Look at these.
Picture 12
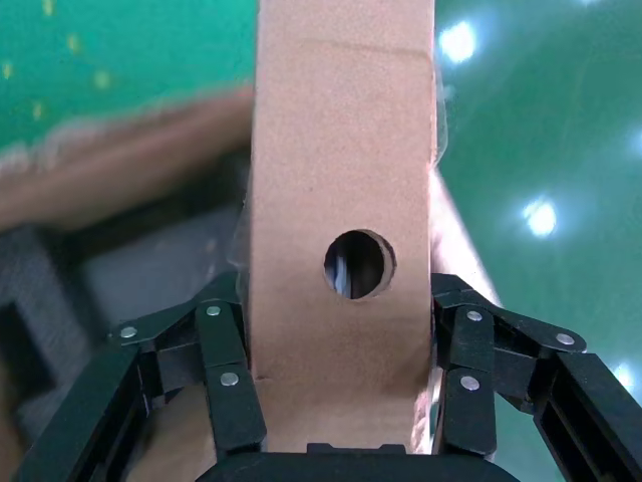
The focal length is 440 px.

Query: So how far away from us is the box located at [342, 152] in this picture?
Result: 0.120 m.
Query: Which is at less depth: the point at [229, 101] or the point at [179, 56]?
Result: The point at [229, 101].
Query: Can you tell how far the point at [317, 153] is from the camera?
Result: 0.119 m.
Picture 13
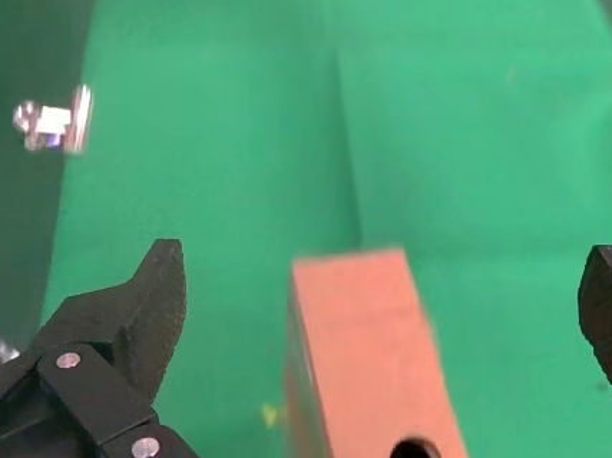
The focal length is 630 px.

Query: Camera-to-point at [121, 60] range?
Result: 0.696 m.
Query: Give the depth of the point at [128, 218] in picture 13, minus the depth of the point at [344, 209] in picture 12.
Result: 0.471 m.
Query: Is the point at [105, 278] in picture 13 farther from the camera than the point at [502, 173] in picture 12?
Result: No.
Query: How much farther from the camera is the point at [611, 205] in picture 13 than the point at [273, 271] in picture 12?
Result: 0.465 m.
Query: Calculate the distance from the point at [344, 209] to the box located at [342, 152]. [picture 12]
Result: 0.016 m.
